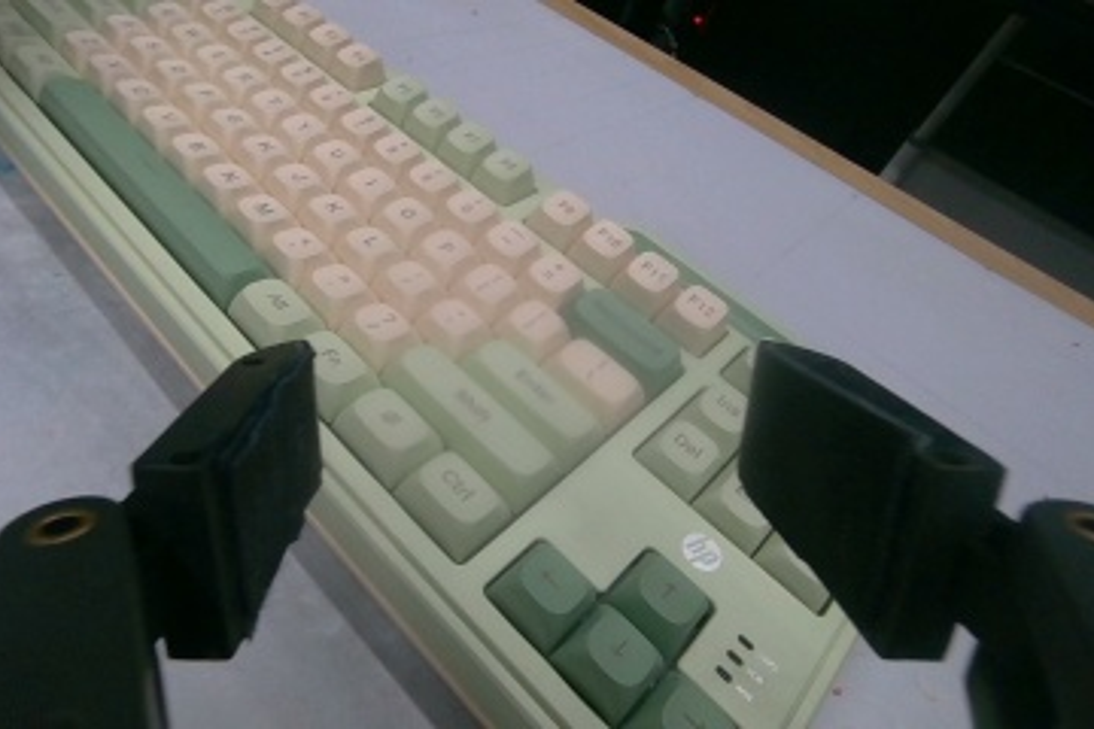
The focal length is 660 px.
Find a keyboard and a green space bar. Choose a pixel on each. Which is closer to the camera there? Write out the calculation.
Keyboard: at (293, 205), depth ≈ 20.9 cm
Green space bar: at (205, 244), depth ≈ 18.5 cm
Compare the depths: 18.5 < 20.9
Closer: green space bar
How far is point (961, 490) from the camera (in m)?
0.067
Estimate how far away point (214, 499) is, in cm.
6.7
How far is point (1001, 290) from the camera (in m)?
0.347
